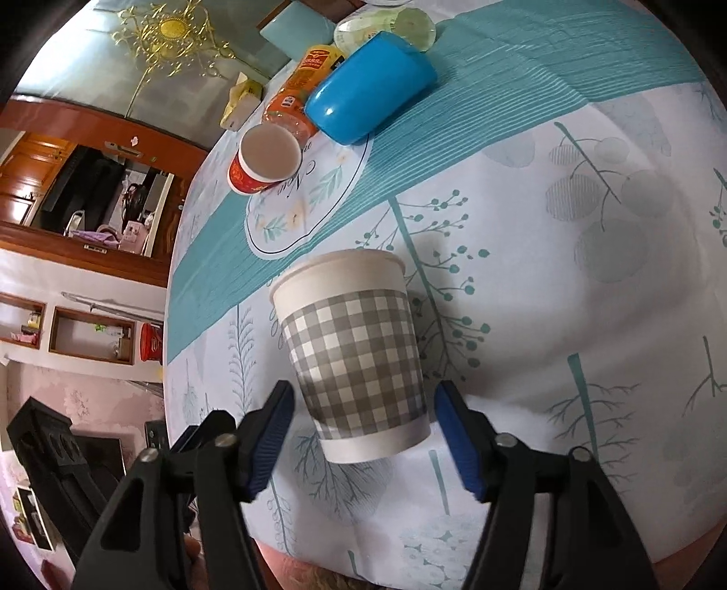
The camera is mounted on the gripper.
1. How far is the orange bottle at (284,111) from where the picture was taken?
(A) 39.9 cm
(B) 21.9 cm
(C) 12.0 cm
(B)
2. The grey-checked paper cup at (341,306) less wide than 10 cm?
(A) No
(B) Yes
(B)
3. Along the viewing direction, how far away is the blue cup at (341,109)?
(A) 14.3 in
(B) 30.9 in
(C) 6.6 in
(C)
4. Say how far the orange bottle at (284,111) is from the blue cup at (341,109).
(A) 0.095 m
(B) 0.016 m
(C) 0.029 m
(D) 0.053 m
(A)
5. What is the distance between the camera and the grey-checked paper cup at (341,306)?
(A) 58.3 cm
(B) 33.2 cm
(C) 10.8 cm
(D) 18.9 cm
(C)
